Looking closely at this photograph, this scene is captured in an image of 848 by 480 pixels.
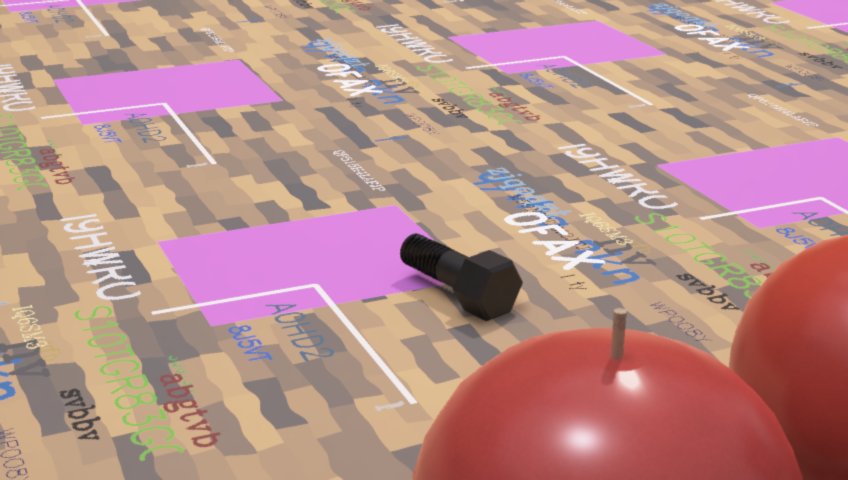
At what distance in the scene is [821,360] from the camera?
0.323m

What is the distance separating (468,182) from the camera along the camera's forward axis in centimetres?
57.0

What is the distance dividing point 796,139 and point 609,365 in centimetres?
37.6

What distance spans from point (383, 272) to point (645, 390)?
0.230 m

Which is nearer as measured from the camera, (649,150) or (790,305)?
(790,305)

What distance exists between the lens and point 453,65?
720 mm

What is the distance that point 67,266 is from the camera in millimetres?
493

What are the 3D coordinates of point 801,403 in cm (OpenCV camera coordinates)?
(8.7, 3.8, 32.6)

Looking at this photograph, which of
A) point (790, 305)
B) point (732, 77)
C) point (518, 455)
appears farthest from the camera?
point (732, 77)

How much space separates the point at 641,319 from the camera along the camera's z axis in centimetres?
46.0

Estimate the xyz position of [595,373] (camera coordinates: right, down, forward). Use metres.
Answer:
(0.033, 0.026, 0.273)

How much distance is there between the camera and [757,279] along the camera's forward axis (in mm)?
489

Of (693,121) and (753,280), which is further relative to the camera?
(693,121)

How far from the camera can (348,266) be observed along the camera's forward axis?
49.5 centimetres

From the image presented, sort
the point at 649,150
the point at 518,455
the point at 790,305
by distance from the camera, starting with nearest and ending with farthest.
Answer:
the point at 518,455
the point at 790,305
the point at 649,150

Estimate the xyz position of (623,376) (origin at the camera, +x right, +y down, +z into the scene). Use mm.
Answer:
(38, 26, 272)

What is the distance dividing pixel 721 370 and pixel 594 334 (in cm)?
2.6

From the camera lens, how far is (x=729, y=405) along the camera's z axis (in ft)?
0.894

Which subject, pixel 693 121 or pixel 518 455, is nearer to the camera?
pixel 518 455

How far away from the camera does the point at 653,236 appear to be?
0.522 meters

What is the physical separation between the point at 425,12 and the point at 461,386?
547 millimetres

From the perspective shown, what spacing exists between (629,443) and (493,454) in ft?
0.085

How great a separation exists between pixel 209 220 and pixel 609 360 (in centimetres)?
28.2
